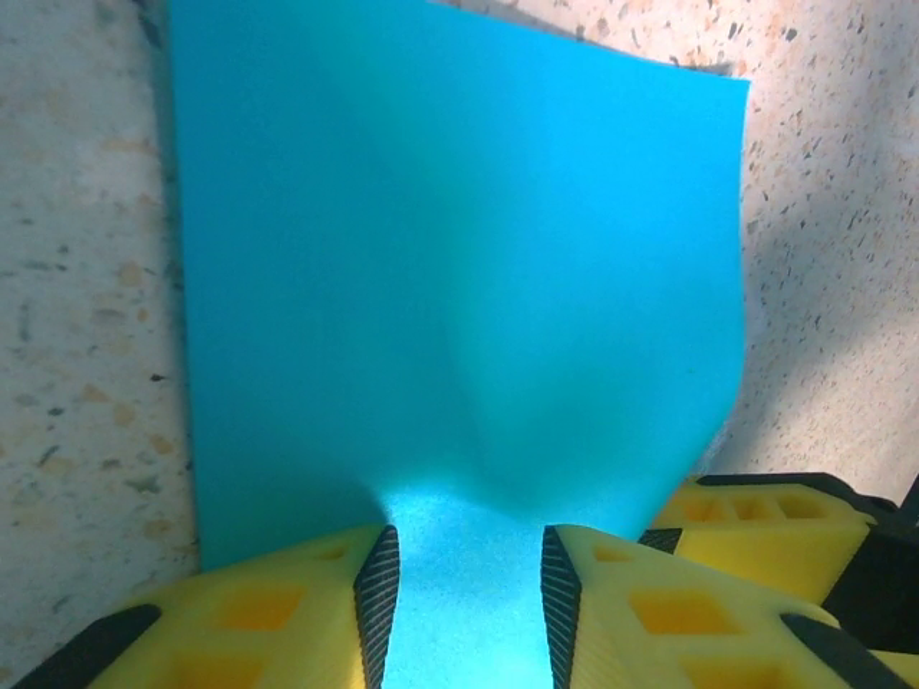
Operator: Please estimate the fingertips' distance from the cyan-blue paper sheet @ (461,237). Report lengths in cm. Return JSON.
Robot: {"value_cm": 5.1}
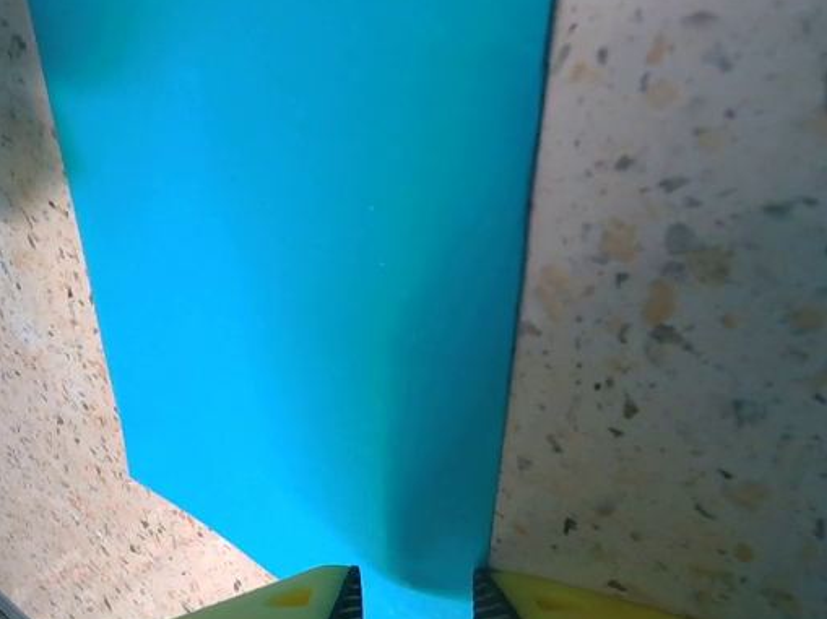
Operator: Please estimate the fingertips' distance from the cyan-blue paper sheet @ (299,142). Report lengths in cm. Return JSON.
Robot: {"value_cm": 6.6}
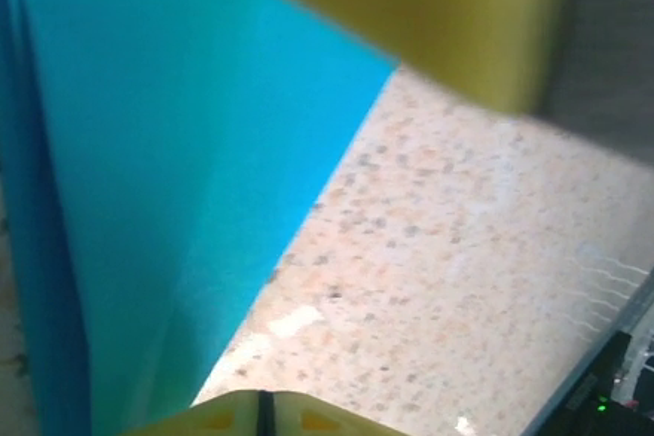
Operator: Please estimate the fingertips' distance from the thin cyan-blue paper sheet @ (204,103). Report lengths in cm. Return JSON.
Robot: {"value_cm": 5.1}
